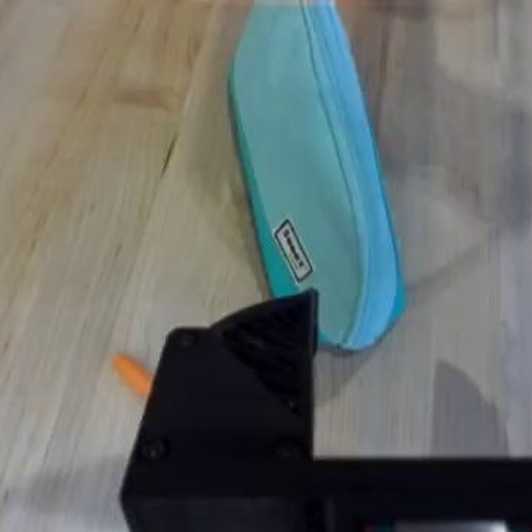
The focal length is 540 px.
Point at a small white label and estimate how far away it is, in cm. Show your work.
Position in the image: (287, 237)
Opposite edges: (281, 225), (305, 277)
Size in pixels = √((305 - 281)² + (277 - 225)²) = 57 px
Actual size ≈ 3.3 cm
Distance from the camera = focal length · actual size / size in pixels = 540 · 3.3 / 57 = 31.3 cm
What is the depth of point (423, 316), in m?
0.336
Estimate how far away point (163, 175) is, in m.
0.346
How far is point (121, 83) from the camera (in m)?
0.370
